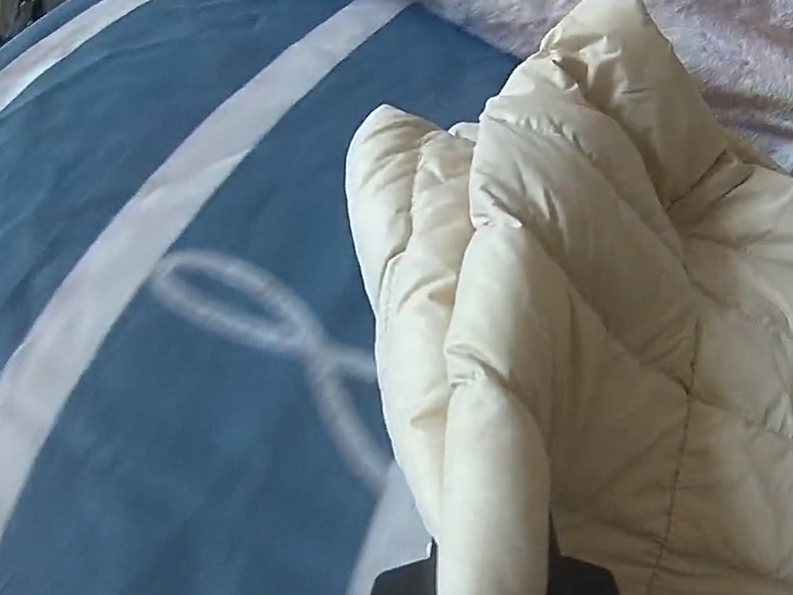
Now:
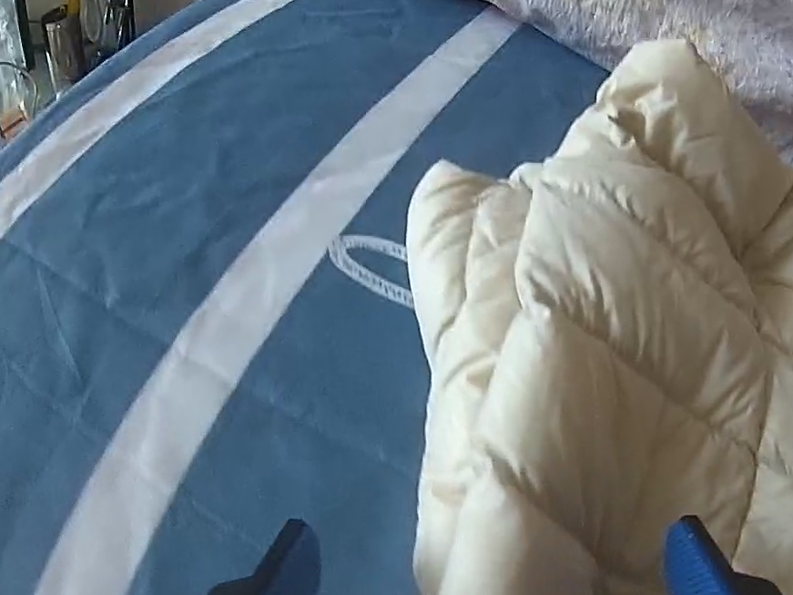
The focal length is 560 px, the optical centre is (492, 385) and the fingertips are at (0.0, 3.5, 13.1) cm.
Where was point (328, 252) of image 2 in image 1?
[150, 276]
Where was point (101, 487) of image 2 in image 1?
out of view
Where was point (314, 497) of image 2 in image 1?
[126, 557]
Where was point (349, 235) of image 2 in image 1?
[175, 253]
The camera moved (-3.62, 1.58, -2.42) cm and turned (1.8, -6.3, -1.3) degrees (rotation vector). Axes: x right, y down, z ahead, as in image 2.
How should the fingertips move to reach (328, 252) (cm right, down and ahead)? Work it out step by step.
Same point in image 1: (150, 276)
Lens distortion: too large to triangulate
Estimated depth ~ 20.2 cm
Right of the camera ~ -6.2 cm
Down from the camera ~ -5.0 cm
From the fingertips = (right, down, depth) - fingertips = (-6.2, -5.0, 20.2) - (0.0, 3.5, 13.1) = (-6.2, -8.5, 7.1) cm
Between the fingers? no
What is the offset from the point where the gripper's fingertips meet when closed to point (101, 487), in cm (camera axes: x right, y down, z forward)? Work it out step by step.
Same point in image 1: out of view, so can't triangulate
Estimated depth ~ 13.7 cm
Right of the camera ~ -11.8 cm
Down from the camera ~ 3.1 cm
From the fingertips = (right, down, depth) - fingertips = (-11.8, 3.1, 13.7) - (0.0, 3.5, 13.1) = (-11.8, -0.4, 0.6) cm
Between the fingers? no
